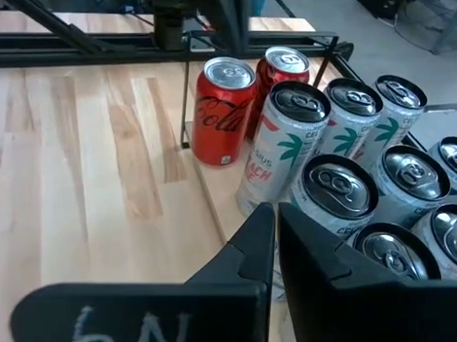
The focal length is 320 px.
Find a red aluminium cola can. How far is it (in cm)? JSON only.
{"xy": [226, 88], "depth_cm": 31.8}
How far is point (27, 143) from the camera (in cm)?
42.2
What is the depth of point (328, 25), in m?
2.868
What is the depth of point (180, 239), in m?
0.378
